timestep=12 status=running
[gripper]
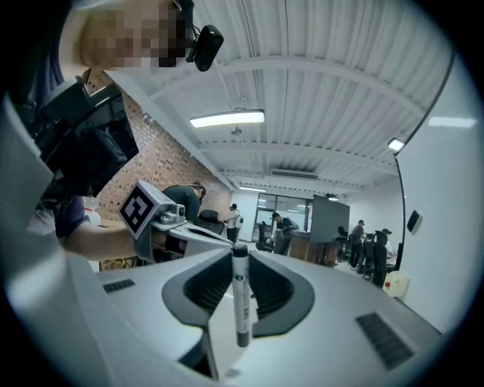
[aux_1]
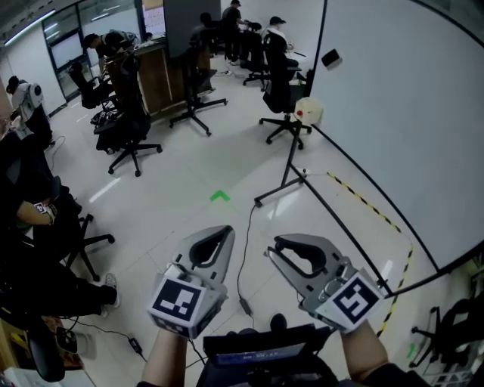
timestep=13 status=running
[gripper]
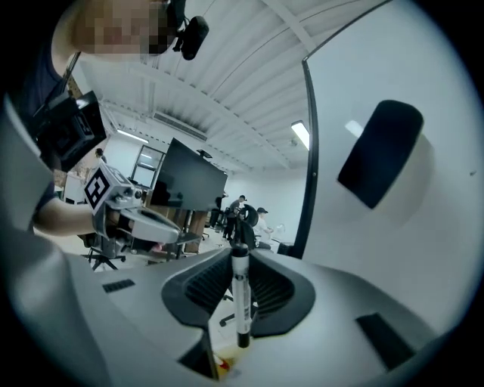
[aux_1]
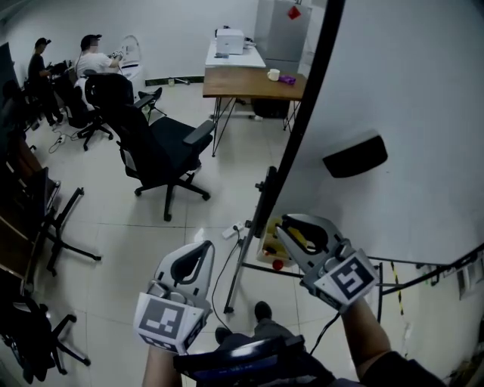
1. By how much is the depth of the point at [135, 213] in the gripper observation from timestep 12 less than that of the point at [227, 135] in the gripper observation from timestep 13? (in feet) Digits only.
9.2
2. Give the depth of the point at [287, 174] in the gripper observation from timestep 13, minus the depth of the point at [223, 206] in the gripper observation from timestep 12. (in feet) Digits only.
-5.7
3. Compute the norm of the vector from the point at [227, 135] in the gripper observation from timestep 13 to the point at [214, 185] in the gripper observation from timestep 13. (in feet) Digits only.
5.9
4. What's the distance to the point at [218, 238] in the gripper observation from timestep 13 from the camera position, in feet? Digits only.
12.2
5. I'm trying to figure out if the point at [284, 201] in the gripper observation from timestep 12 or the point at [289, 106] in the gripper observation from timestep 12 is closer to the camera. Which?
point at [289, 106] in the gripper observation from timestep 12
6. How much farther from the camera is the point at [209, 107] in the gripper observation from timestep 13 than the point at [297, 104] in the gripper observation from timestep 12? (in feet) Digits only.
1.2
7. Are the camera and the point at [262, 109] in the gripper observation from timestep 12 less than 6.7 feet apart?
yes
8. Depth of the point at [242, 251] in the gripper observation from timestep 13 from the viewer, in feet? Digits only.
0.3
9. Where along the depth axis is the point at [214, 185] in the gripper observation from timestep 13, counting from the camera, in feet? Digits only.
6.0
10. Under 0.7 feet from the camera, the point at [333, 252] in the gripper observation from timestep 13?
yes
